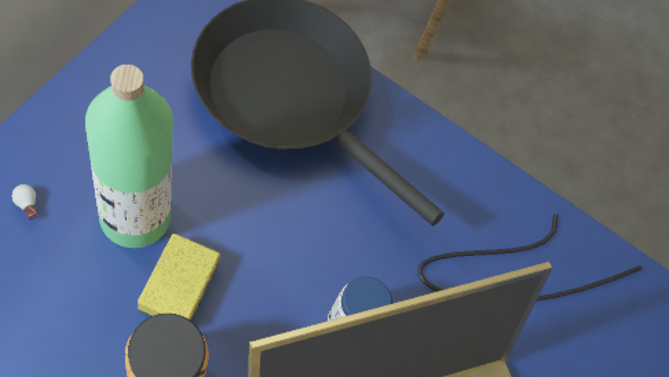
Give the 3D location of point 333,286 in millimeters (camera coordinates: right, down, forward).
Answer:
(-1, 121, 1090)

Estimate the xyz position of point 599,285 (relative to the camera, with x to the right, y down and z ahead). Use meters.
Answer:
(0.334, 0.123, 1.152)

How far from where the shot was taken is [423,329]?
92.8 centimetres

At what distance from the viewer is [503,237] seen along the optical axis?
116.2 cm

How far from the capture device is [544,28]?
2.338 meters

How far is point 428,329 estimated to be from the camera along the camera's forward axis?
3.059 ft

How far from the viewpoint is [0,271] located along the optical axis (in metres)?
1.021

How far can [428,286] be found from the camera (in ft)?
3.639

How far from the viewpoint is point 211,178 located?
112.5 centimetres

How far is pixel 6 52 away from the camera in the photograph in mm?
1245

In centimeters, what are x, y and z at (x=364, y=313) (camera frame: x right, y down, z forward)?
(2.8, 12.1, 86.7)

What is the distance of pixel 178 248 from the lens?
104.0 centimetres

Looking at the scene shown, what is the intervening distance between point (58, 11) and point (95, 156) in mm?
509
